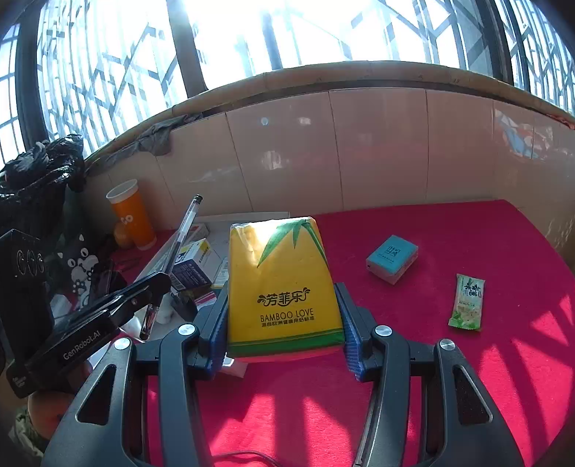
Q1. which is deeper pixel <322, 296> or pixel <424, 259>
A1. pixel <424, 259>

Q2. dist pixel <454, 276> to pixel <282, 252>? (Unit: centimetres)
A2. about 30.0 cm

Q3. does pixel <301, 45> sit closer to the lens than pixel <282, 252> does
A3. no

Q4. Compute the depth of pixel <454, 276> in camera coordinates. (Unit: centimetres)
A4. about 26.6 cm

Q5. distance camera pixel <383, 71>
(Unit: centimetres)
A5. about 33.6 cm

